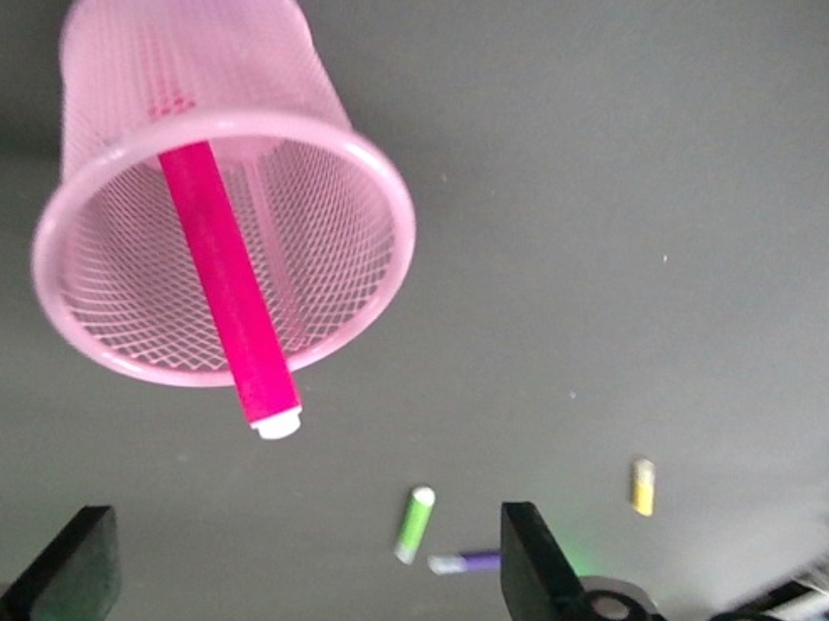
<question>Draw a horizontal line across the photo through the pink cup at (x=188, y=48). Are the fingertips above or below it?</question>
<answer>The fingertips appear below the pink cup at (x=188, y=48) in the photo.</answer>
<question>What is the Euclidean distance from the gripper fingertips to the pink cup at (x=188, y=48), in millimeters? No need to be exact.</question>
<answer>That's about 122 millimetres.</answer>
